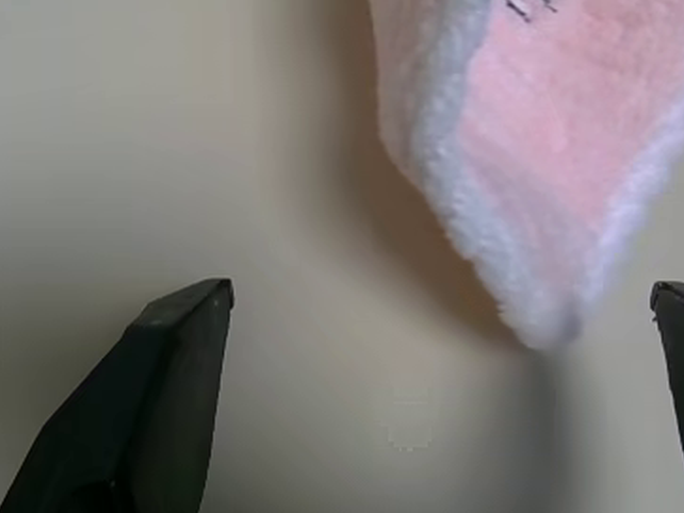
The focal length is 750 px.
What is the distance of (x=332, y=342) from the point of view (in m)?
0.145

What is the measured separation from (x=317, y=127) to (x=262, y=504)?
0.262 feet

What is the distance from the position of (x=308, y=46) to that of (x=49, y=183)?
2.63 inches

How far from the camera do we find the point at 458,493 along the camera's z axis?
14.2 centimetres

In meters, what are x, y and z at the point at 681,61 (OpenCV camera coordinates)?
(0.067, -0.039, 0.143)

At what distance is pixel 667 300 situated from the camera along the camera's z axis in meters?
0.113

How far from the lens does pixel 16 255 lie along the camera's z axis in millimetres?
139

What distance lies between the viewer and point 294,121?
16.4 cm

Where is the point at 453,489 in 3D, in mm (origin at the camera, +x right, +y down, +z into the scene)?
(21, 44, 141)

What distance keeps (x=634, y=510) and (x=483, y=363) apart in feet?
0.139

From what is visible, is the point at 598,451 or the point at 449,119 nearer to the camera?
the point at 449,119

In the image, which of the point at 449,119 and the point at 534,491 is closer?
the point at 449,119

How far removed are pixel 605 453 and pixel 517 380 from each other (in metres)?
0.024

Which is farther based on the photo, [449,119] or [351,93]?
[351,93]

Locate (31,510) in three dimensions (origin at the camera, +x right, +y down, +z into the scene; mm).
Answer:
(-30, 24, 73)

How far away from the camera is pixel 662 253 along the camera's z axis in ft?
0.564

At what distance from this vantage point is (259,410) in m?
0.138

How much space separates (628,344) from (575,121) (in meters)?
0.053

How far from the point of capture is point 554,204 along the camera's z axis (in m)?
0.137

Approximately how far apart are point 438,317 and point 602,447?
0.043m

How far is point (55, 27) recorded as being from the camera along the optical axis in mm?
160
